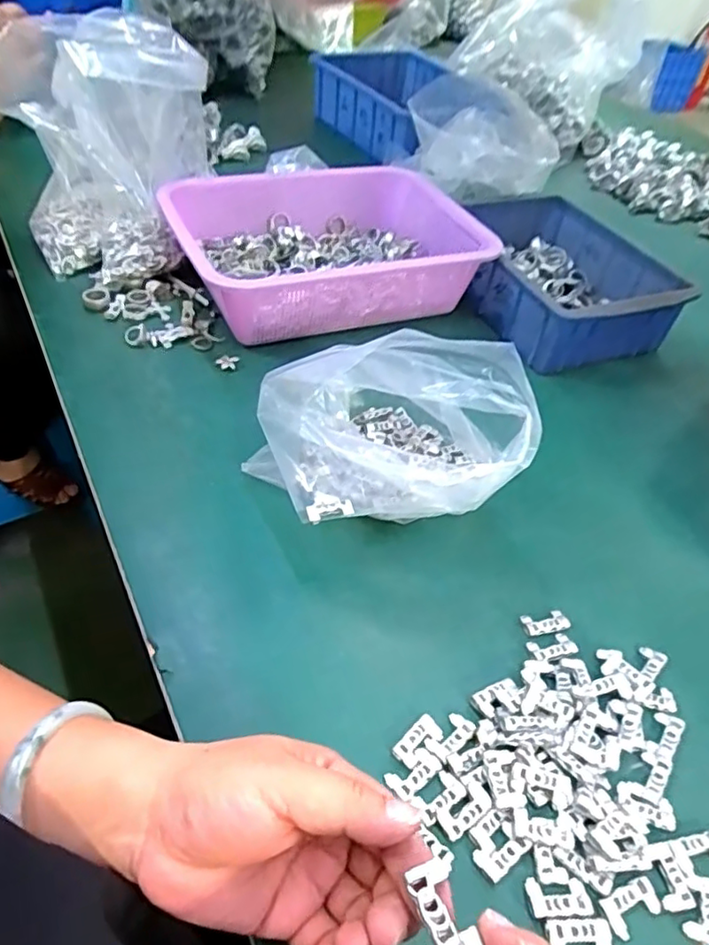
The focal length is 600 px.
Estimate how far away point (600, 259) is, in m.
0.631
